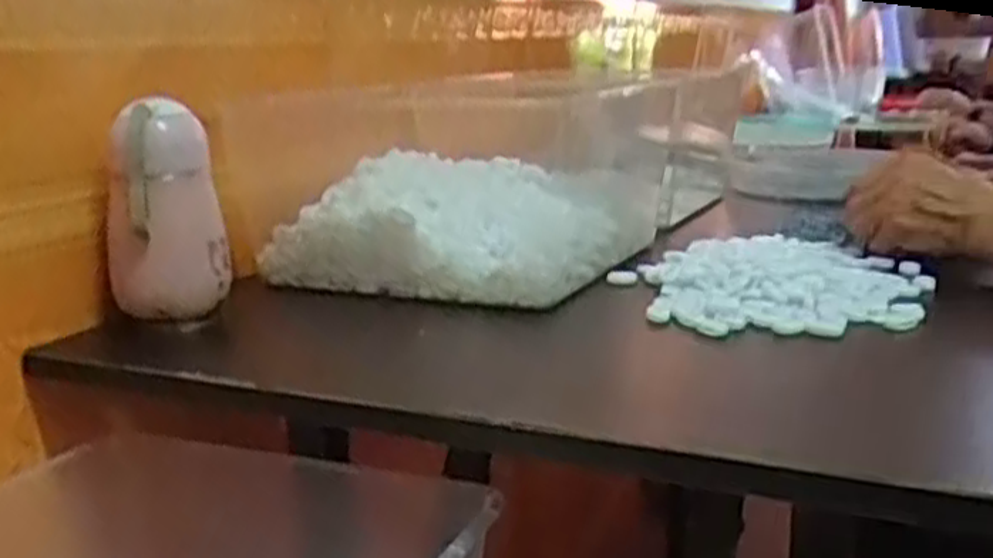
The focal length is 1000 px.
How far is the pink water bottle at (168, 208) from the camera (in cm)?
67.3
